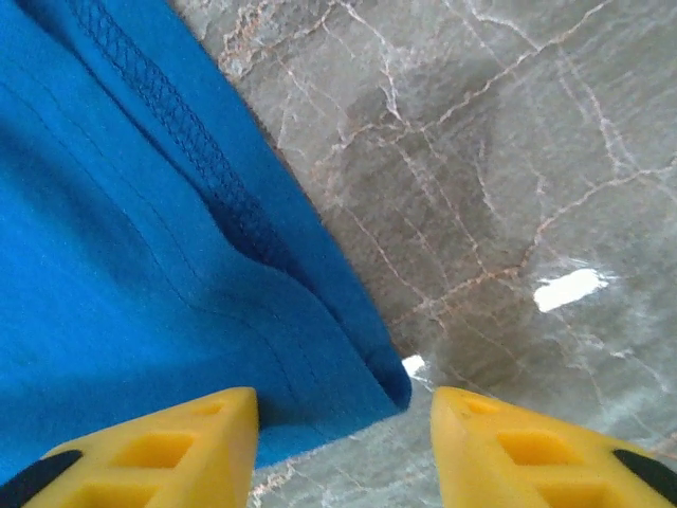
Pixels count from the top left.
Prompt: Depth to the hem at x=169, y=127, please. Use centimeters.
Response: Around 9.1 cm.

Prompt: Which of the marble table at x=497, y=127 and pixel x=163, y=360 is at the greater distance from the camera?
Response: Pixel x=163, y=360, by depth.

